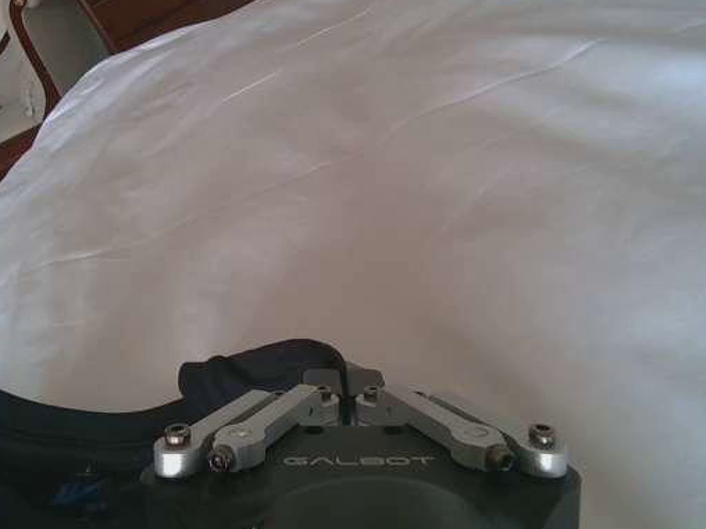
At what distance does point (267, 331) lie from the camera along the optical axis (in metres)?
0.337

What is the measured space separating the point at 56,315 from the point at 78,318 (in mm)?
30

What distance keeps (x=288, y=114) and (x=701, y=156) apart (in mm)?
381

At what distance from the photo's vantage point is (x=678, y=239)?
10.87 inches

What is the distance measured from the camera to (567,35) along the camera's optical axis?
439 mm

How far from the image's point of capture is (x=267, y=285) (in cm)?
37.0

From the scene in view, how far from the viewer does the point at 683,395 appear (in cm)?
22.6

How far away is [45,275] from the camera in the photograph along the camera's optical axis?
1.657 ft

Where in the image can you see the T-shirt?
(248,368)

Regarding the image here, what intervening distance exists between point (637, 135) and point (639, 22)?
14.1 centimetres

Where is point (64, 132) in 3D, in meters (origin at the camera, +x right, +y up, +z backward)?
(-0.505, 0.231, -0.911)

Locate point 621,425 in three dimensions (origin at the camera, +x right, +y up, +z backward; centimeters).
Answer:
(10.7, -6.4, -22.5)

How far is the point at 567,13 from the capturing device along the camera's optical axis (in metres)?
0.473

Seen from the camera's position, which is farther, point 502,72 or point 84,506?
point 502,72

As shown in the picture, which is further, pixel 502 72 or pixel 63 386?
pixel 502 72

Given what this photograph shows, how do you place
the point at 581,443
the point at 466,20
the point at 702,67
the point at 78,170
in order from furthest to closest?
the point at 78,170, the point at 466,20, the point at 702,67, the point at 581,443

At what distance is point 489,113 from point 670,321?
0.213m

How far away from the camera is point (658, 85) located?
35.9 centimetres
